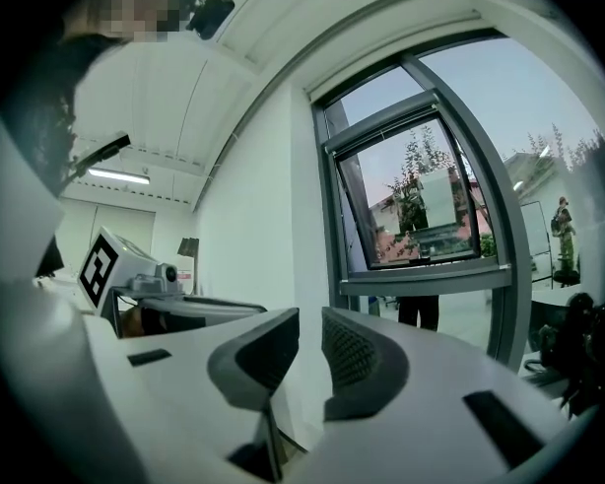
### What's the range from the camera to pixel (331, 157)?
about 84.8 centimetres

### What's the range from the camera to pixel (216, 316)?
about 9.4 centimetres

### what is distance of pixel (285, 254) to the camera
about 63.7 centimetres

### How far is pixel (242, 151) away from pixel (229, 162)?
about 48.0 centimetres

